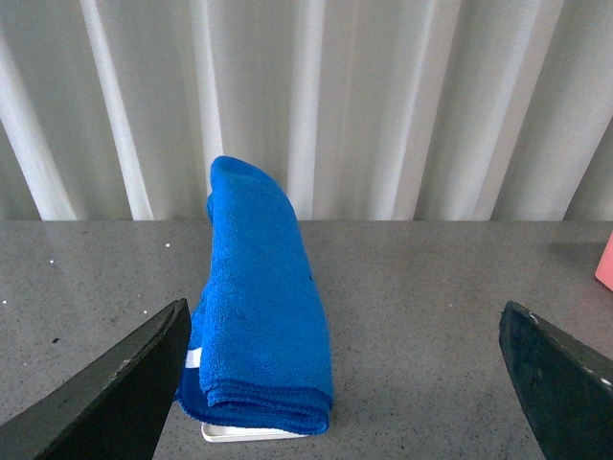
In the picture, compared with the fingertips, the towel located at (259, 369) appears lower.
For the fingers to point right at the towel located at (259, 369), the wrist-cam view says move down.
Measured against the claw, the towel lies left.
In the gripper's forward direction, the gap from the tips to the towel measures 109 mm.
